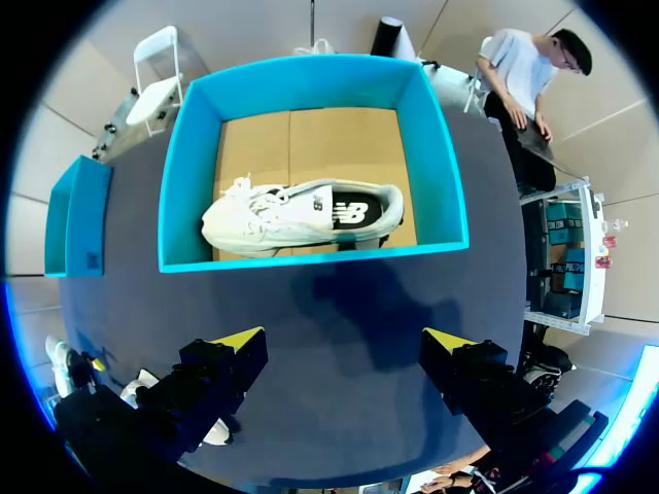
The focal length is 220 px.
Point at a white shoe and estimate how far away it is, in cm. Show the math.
Position in the image: (299, 216)
Endpoints: (301, 246), (303, 183)
Size in pixels = √((303 − 301)² + (246 − 183)²) = 63 px
Actual size ≈ 7.5 cm
Depth = focal length × actual size ÷ size in pixels = 220 × 7.5 ÷ 63 = 26.2 cm
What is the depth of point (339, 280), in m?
0.349
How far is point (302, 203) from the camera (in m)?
0.244
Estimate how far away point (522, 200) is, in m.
1.057
